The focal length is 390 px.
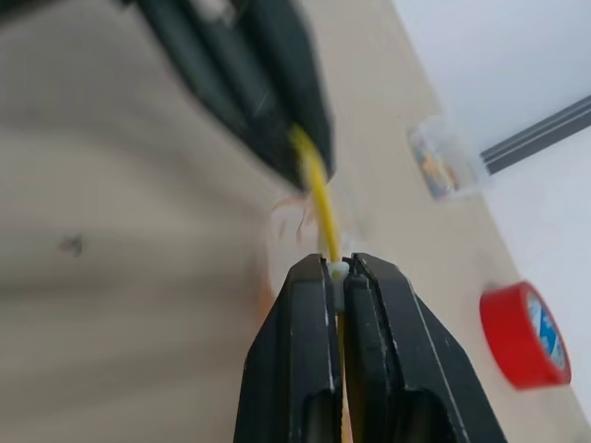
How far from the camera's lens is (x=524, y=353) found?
38.0 cm

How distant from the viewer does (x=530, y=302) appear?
1.366ft

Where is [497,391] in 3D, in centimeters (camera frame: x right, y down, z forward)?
(19.7, 16.5, 37.4)

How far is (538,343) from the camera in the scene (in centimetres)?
37.6

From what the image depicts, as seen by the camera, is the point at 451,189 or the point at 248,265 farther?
the point at 451,189

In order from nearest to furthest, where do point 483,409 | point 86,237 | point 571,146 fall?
point 483,409
point 86,237
point 571,146

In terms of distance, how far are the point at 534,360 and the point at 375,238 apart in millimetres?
215

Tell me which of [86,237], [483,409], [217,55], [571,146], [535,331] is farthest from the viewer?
[571,146]

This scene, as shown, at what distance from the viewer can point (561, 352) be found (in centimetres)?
42.4

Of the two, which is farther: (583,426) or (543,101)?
(543,101)

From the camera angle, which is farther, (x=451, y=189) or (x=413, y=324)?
(x=451, y=189)

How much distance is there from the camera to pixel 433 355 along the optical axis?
61 millimetres

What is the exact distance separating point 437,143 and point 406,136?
0.060 meters

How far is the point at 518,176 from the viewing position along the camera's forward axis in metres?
0.767

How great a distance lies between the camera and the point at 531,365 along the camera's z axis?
0.379m

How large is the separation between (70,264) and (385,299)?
0.426 ft

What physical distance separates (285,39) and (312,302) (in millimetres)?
73

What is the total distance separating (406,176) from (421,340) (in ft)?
1.271

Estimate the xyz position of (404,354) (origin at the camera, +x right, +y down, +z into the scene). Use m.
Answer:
(0.017, 0.021, 0.061)

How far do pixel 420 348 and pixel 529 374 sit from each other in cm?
40.8

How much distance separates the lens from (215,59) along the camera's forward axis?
0.349ft

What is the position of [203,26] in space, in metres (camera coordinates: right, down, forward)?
(-0.025, -0.053, 0.105)

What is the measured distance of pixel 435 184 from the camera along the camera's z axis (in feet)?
1.492
